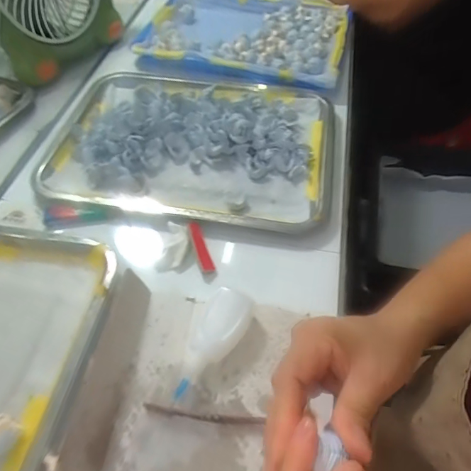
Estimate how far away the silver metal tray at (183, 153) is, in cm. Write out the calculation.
Endpoints: (47, 149), (332, 183)
Real size: about 36.2 cm
Apparent size = sqrt((332 - 47)^2 + (183 - 149)^2) = 287 px
Focal length: about 400 px
Distance from the camera = focal length * real size / apparent size = 400 * 36.2 / 287 = 50.5 cm
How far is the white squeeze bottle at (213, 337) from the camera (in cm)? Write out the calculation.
Endpoints: (250, 298), (173, 397)
Real size: about 10.9 cm
Apparent size = sqrt((250 - 173)^2 + (397 - 298)^2) = 125 px
Distance from the camera = focal length * real size / apparent size = 400 * 10.9 / 125 = 34.9 cm
